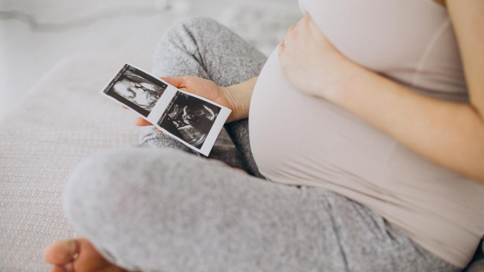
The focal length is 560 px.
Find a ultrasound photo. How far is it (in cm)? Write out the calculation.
Position in the image: (136, 89)
Edges: (111, 80), (159, 97)
Span in the image = sqrt((159 - 111)**2 + (97 - 80)**2) = 51 px
Real span ~ 8.5 cm
Depth = focal length * real span / span in the image = 560 * 8.5 / 51 = 93.3 cm
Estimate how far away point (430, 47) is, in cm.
69.5
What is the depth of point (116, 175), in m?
0.645
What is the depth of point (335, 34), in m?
0.752
